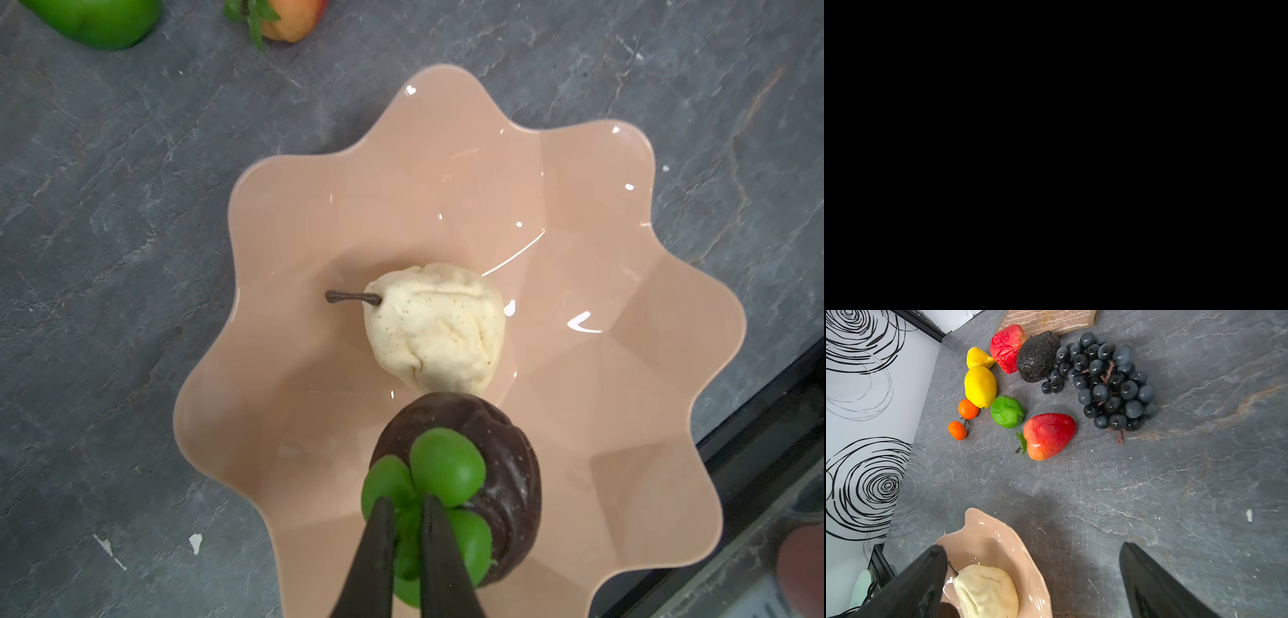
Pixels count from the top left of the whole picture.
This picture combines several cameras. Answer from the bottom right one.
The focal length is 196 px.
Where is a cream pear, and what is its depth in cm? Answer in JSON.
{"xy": [985, 592], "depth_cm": 23.0}
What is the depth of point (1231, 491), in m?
0.165
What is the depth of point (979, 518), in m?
0.277
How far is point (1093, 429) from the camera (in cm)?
25.8
